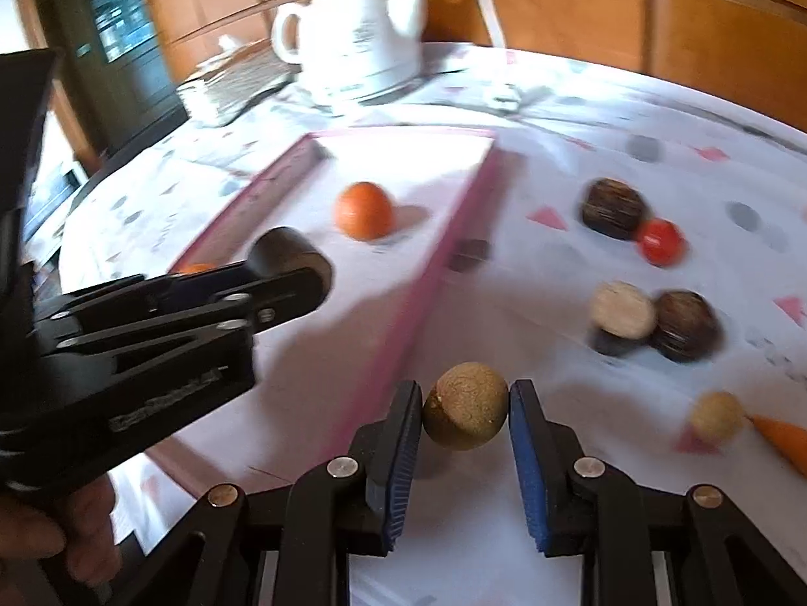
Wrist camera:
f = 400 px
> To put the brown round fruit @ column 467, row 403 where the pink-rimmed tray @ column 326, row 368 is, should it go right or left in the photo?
left
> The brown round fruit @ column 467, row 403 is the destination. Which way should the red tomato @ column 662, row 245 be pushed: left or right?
left
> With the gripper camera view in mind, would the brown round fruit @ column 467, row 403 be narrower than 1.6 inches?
yes
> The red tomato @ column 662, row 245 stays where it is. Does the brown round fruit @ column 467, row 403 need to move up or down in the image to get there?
up
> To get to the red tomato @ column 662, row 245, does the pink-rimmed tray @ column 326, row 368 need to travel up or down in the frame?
up
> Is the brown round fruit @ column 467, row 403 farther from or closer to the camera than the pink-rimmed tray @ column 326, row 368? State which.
closer
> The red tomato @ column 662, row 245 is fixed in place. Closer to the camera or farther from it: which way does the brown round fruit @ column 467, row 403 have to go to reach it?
farther
